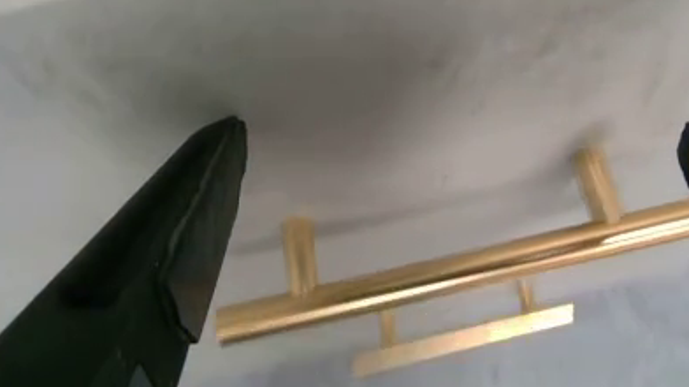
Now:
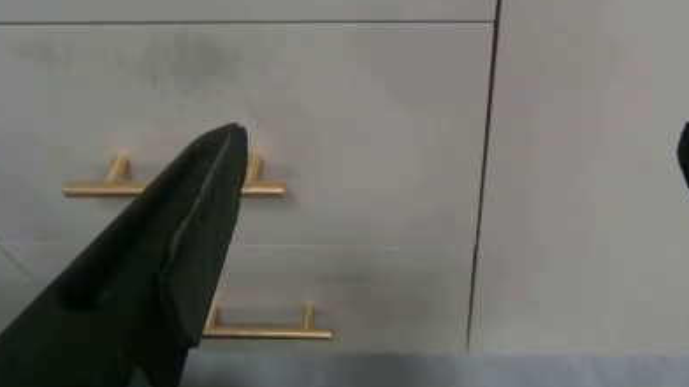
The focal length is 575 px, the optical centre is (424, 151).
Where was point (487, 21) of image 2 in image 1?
out of view
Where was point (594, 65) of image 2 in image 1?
out of view
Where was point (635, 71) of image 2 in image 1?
out of view
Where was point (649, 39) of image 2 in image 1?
out of view
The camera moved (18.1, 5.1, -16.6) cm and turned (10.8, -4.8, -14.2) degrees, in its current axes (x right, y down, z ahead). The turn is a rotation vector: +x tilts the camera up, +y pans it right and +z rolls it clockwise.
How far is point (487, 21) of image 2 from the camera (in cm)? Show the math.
Match in image 1: out of view, so can't triangulate
Estimated depth ≈ 35.0 cm
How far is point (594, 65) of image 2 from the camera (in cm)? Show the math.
Match in image 1: out of view, so can't triangulate
Estimated depth ≈ 38.4 cm
